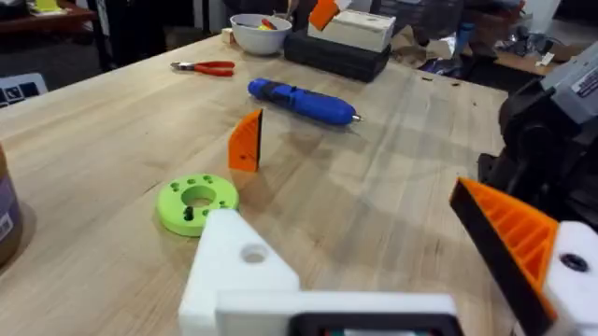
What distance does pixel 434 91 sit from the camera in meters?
0.794

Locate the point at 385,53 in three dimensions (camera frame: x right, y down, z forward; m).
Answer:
(0.217, -0.287, 0.830)

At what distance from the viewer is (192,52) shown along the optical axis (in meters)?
0.824

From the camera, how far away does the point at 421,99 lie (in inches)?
29.63

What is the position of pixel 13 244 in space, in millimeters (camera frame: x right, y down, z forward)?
(-261, 67, 314)

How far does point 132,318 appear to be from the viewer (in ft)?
0.935

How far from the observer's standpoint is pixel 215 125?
0.555m

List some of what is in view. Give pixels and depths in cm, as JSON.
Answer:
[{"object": "white bowl", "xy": [260, 33], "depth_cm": 79.6}, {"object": "bare white holder", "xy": [234, 272], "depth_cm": 12.4}]

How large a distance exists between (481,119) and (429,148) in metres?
0.209

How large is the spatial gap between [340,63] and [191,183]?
0.516 metres

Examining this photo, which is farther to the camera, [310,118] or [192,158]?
[310,118]

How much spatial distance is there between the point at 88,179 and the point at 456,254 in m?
0.447

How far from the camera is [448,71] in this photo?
1.505 meters

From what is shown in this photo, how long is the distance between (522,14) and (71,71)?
3.134 metres

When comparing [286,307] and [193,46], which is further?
[193,46]

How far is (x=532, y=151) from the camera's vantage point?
38.7cm

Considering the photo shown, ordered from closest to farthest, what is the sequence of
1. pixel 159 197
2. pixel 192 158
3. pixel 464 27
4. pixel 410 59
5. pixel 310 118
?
pixel 159 197, pixel 192 158, pixel 310 118, pixel 410 59, pixel 464 27

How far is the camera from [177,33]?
2.325 m
